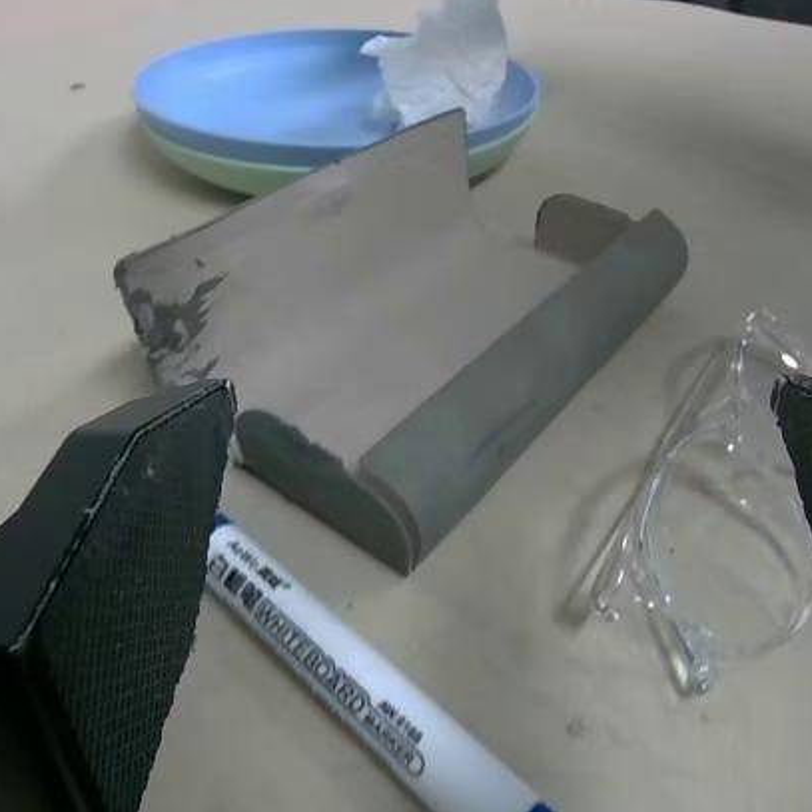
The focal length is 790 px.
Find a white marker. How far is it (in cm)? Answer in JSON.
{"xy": [421, 743], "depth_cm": 12.9}
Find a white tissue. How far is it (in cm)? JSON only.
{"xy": [447, 66], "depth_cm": 34.7}
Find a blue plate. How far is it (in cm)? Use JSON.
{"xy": [284, 96], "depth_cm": 39.7}
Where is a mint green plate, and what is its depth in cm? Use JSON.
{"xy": [230, 174], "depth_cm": 30.6}
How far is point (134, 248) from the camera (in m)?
0.29
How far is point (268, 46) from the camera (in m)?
0.42
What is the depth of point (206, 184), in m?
0.34
